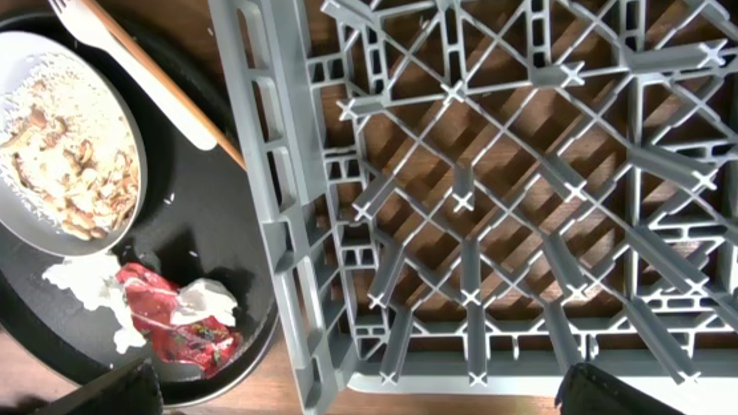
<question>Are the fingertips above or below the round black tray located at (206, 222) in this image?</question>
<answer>below</answer>
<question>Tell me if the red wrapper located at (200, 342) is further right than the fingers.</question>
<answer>no</answer>
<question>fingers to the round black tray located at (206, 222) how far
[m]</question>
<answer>about 0.300 m</answer>
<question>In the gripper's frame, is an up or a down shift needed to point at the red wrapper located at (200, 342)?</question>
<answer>down</answer>
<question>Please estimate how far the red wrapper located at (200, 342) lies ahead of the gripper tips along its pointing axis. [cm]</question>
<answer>about 23.1 cm</answer>
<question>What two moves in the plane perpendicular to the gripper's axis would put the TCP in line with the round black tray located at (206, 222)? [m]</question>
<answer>0.132 m left / 0.077 m down</answer>
